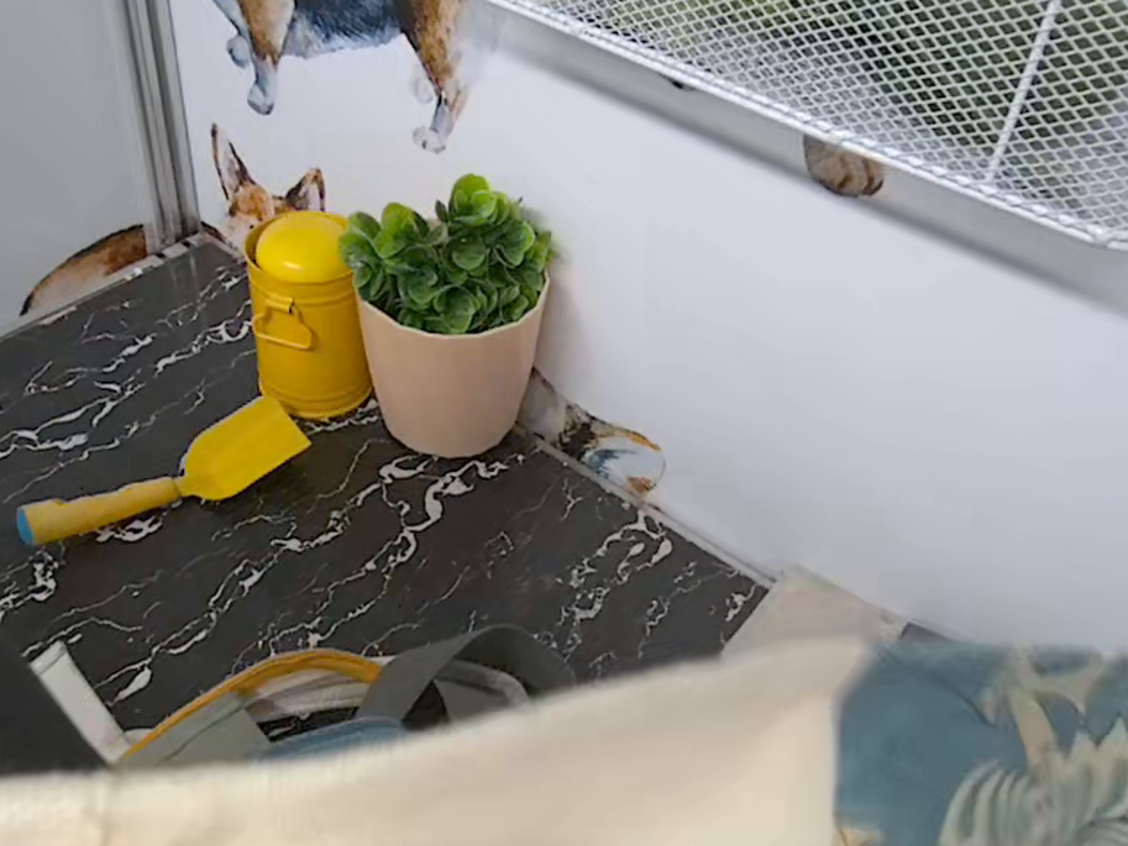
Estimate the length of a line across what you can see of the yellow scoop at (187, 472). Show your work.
Real size ≈ 19.3 cm
Edges: (31, 544), (294, 424)
Size in pixels = √((294 - 31)² + (544 - 424)²) = 289 px
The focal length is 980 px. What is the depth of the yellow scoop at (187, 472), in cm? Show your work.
Distance from the camera = focal length · real size / size in pixels = 980 · 19.3 / 289 = 65.4 cm
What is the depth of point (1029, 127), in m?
0.373
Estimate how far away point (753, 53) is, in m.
0.416
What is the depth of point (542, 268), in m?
0.675
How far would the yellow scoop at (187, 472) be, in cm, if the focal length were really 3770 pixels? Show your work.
Distance from the camera = focal length · real size / size in pixels = 3770 · 19.3 / 289 = 251.8 cm
